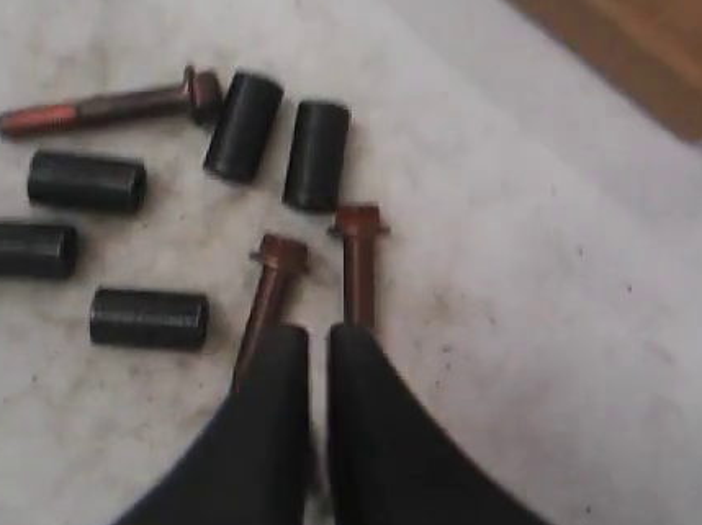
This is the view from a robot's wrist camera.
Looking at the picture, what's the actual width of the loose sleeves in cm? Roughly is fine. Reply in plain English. Approximately 2 centimetres.
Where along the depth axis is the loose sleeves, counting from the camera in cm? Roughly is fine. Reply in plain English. Somewhere near 25 centimetres.
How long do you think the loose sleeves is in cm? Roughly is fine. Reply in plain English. Probably 4 centimetres.
